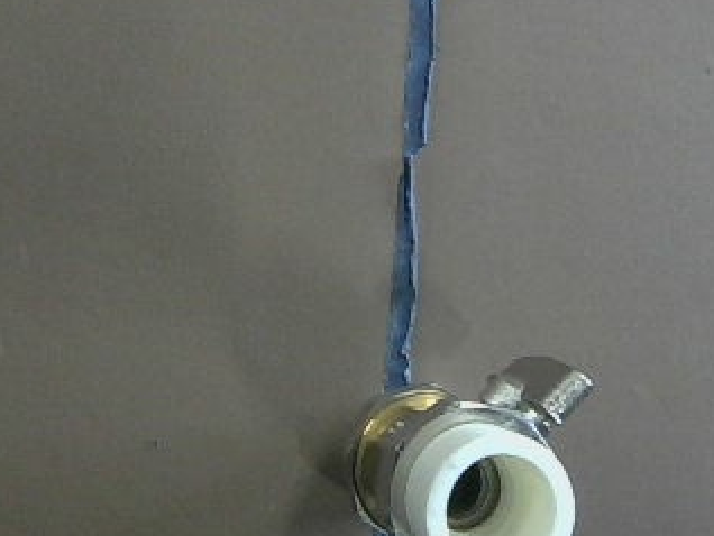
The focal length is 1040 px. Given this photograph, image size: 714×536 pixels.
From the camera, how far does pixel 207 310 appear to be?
12.19 inches

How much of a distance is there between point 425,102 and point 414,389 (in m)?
0.088

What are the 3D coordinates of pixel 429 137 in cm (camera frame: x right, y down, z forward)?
(2.3, -4.0, 32.2)

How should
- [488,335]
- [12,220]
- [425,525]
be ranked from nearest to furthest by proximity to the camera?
[425,525] → [12,220] → [488,335]

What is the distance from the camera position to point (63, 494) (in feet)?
0.990

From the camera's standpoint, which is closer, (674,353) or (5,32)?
(5,32)

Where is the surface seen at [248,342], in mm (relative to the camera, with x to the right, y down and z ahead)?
(-32, 21, 311)

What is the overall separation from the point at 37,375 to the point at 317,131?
4.18 inches

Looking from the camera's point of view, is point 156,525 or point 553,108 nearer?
point 156,525

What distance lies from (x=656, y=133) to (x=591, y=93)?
0.084ft

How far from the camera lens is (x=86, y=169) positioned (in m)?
0.306

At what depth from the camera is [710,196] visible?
13.24 inches

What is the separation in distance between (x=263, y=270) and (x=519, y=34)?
110 millimetres

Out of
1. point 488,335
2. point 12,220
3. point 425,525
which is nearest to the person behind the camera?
point 425,525

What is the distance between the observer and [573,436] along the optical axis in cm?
32.6

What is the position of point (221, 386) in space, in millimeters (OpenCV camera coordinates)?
(-39, 34, 309)

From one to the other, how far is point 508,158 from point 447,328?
0.057 meters

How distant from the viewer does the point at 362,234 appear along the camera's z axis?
1.042 feet

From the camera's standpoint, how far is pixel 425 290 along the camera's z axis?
320mm

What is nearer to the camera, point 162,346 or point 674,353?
point 162,346

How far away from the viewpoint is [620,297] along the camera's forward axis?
330 millimetres

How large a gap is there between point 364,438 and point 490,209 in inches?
3.37

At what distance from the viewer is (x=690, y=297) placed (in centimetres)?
33.4
